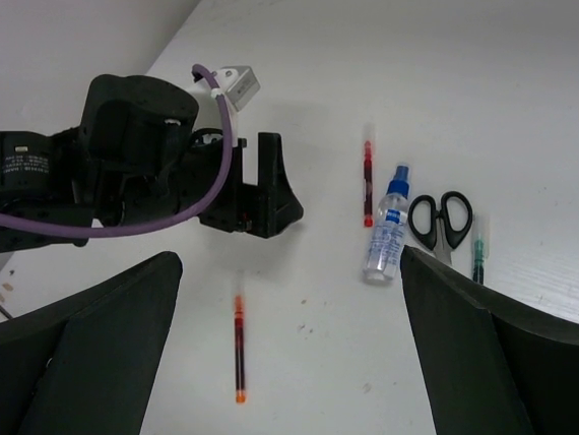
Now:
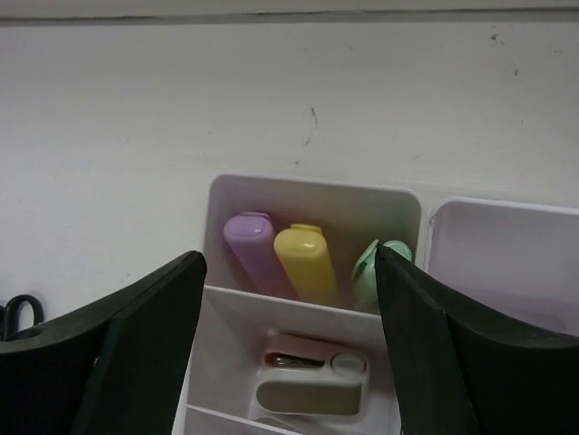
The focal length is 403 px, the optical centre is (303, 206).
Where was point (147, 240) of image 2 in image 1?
[560, 163]
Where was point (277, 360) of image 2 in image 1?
out of view
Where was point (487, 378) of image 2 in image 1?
on the gripper
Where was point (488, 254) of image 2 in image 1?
out of view
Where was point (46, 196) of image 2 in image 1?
[447, 123]
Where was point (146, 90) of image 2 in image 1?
[528, 45]
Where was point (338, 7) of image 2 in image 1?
out of view
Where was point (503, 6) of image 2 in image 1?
out of view
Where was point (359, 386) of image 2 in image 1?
out of view
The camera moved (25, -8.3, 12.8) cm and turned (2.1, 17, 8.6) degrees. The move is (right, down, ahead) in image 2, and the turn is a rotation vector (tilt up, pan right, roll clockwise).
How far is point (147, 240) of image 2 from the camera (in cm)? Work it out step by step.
Match in image 1: (560, 163)
Lens distortion: small
Corrected for the turn = (560, 163) rotated by (-2.1, -17, -8.6) degrees = (408, 157)
Disparity in x = 408 - 147 = 261 px
Pixels from centre = 408 - 303 = 105 px
Depth = (focal length * move right - pixels from centre * move ahead) / disparity = (403 * 25 - 105 * 12.8) / 261 = (10075 - 1344) / 261 = 8731 / 261 = 33.5 cm
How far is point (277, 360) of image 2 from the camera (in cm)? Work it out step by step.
Match in image 1: out of view, so can't triangulate
Depth: about 25.9 cm
